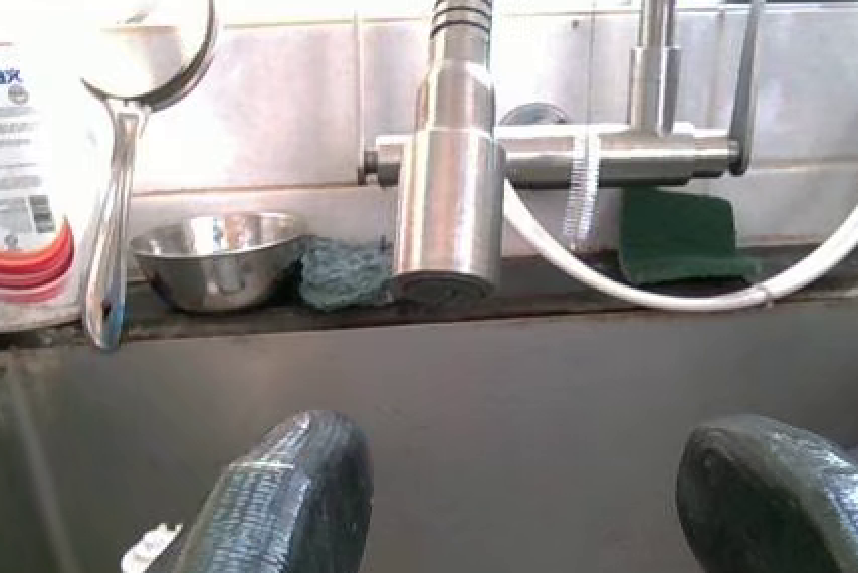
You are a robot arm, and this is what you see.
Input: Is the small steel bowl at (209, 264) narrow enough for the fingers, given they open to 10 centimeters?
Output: Yep.
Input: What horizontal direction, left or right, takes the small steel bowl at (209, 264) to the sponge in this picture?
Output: Right.
